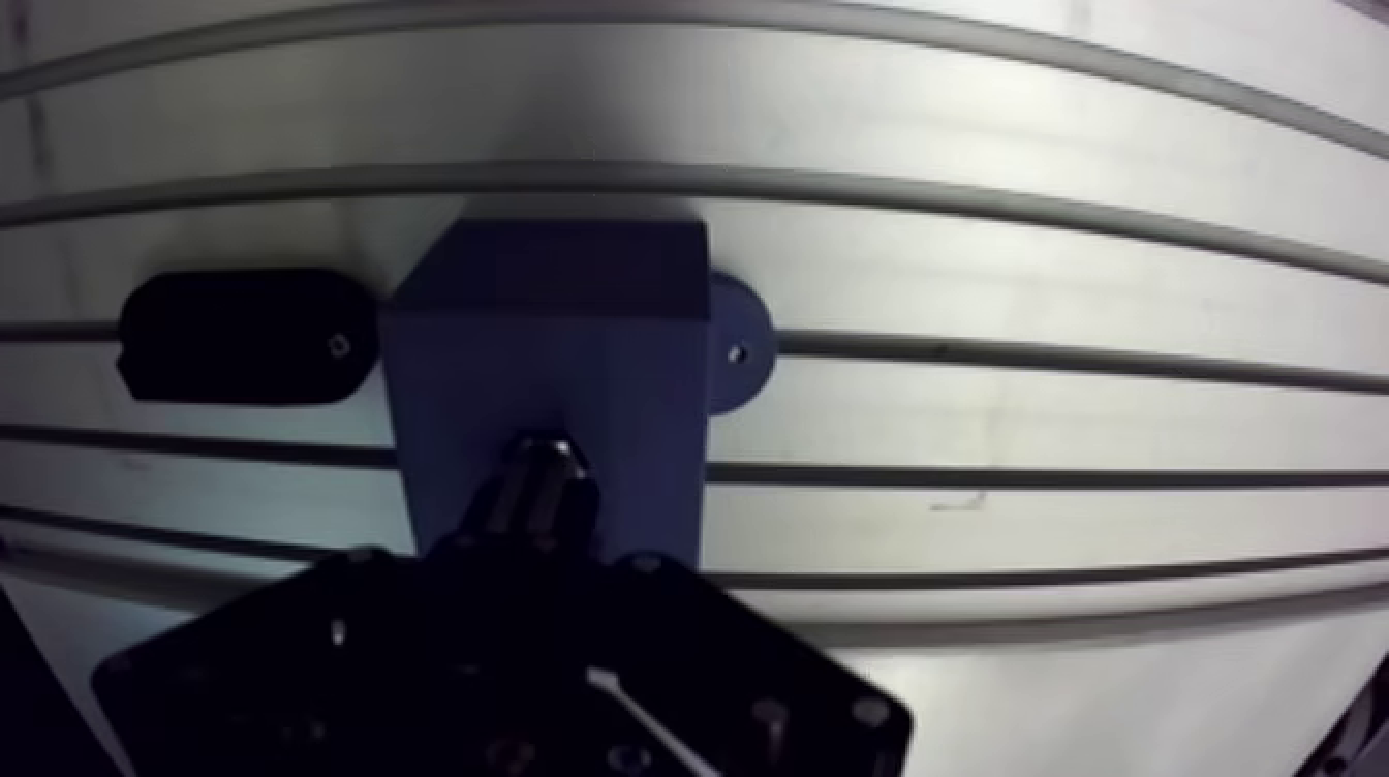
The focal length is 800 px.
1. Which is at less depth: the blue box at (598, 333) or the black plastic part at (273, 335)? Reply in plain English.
The blue box is closest.
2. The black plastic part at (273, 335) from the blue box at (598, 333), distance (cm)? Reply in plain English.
I get 13 cm.
